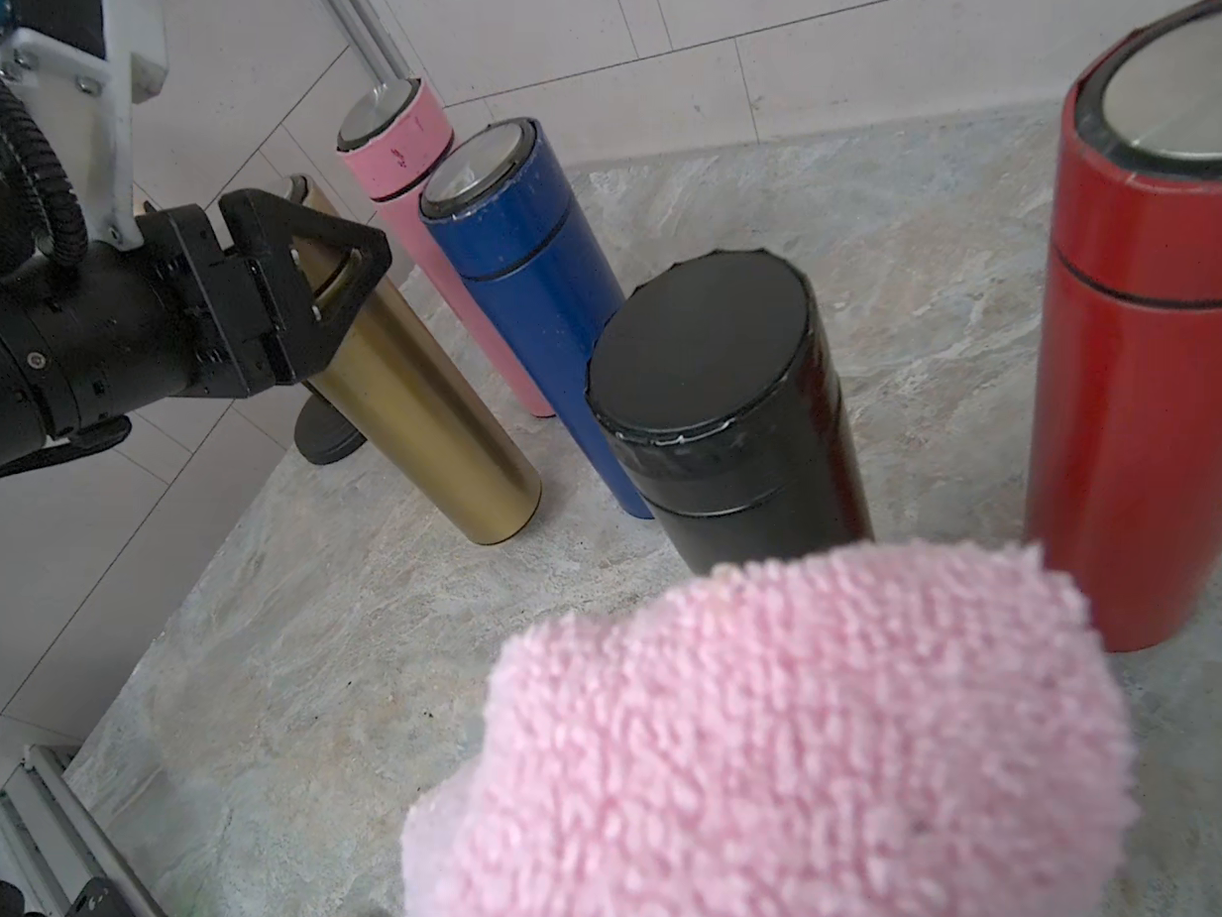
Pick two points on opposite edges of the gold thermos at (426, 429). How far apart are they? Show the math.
Physical span ≈ 6.1 cm
Endpoints: (394, 463), (469, 385)
Span in pixels = √((469 - 394)² + (463 - 385)²) = 108 px
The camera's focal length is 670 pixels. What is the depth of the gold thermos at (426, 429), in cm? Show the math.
Depth = focal length · physical span / span in pixels = 670 · 6.1 / 108 = 37.8 cm
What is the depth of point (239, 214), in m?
0.276
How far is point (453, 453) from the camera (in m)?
0.401
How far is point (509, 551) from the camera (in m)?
0.494
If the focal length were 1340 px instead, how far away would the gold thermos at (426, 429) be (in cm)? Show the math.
Depth = focal length · physical span / span in pixels = 1340 · 6.1 / 108 = 75.7 cm
